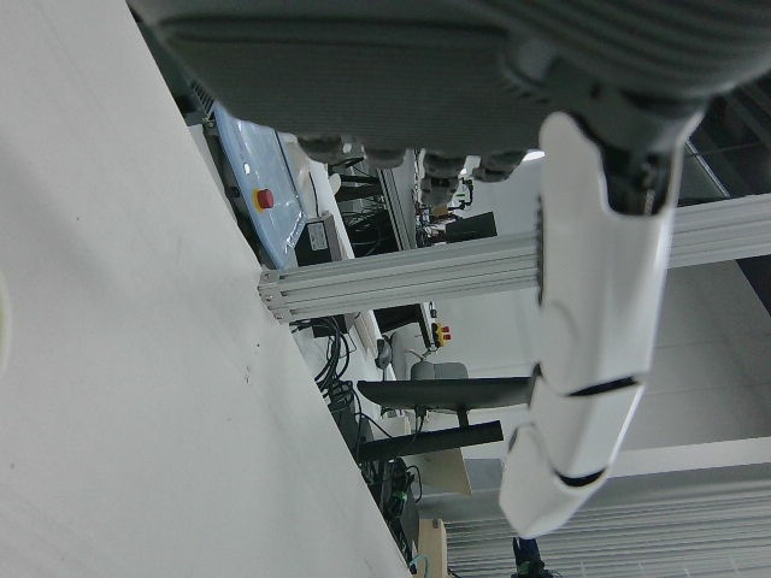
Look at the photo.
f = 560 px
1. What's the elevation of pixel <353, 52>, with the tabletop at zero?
26.0 centimeters
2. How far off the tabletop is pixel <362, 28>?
26.3 centimeters
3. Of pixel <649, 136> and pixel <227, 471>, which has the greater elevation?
pixel <649, 136>
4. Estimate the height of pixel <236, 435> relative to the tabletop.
0.0 centimeters
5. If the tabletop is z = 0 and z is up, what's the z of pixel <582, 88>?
29.1 centimeters
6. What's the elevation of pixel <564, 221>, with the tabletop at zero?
28.9 centimeters
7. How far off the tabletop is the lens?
27.6 centimeters
